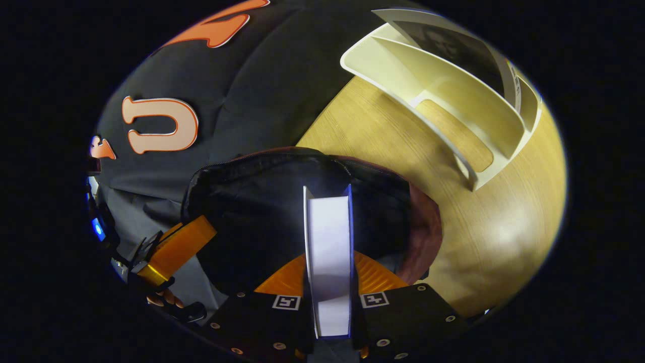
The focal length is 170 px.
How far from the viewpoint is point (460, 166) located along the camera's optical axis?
0.620ft

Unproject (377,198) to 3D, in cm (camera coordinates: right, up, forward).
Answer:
(9.2, -2.5, 26.7)

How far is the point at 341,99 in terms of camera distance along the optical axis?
0.448 meters

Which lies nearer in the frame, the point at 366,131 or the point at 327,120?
the point at 366,131

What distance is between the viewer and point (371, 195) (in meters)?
0.275

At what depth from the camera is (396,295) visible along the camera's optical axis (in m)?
0.062

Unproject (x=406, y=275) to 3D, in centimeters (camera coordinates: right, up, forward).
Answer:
(12.6, -15.3, 18.6)

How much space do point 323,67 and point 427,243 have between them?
1.618 feet

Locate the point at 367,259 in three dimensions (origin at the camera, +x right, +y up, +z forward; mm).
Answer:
(38, -71, 122)

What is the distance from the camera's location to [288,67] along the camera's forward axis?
28.6 cm

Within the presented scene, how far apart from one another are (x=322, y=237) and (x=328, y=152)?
0.393 m

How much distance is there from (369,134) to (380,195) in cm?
18.4

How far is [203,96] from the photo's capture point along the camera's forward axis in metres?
0.250

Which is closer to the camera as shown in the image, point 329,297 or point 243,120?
point 329,297

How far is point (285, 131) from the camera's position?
0.519 metres

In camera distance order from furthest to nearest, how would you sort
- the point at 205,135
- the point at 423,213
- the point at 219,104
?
the point at 205,135, the point at 219,104, the point at 423,213

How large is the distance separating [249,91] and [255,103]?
0.154 ft

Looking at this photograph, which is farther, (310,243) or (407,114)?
(407,114)

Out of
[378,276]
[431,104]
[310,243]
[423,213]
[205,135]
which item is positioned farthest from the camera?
[205,135]

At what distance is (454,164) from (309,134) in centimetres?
49.4

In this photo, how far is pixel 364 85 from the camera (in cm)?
37.1

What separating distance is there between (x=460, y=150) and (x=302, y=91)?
0.419 meters

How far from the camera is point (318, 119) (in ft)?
1.764
